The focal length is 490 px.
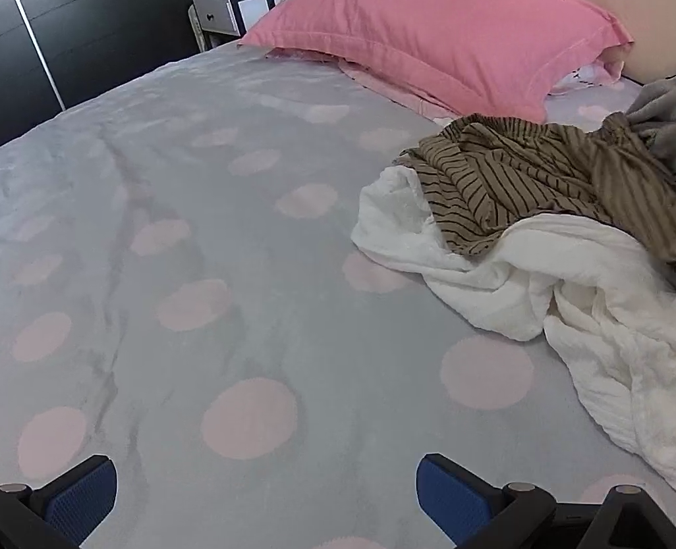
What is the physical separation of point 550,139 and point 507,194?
0.080 meters

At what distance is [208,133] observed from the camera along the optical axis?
80.5 cm

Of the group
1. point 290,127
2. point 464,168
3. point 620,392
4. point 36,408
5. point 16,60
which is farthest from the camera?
point 16,60

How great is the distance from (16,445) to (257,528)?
24.0 cm

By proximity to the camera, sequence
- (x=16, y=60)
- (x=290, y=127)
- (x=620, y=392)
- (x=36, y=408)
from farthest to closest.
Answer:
(x=16, y=60) > (x=290, y=127) > (x=36, y=408) > (x=620, y=392)

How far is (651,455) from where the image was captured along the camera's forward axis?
0.856 ft

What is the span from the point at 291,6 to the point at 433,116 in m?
0.528

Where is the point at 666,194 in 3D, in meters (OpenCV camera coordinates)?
(0.273, -0.075, 0.338)

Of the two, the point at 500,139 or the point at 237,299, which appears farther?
the point at 500,139

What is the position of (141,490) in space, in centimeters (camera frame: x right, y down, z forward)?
(-13.8, 15.2, 30.5)

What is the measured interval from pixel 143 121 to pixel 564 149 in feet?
2.726

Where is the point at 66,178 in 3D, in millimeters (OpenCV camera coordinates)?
(-490, -194, 796)

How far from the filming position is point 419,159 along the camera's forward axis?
0.568m

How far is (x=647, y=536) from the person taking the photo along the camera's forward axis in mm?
74

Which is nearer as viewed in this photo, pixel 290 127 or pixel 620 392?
pixel 620 392

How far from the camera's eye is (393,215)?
0.477 meters

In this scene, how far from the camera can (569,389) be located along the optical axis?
32.6 cm

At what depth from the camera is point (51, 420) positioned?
0.362 metres

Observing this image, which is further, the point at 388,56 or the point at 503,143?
the point at 388,56

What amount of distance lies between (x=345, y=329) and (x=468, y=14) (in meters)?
0.632

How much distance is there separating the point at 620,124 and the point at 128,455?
1.657ft

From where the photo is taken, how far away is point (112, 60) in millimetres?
2031

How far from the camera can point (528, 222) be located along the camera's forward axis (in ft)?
1.221
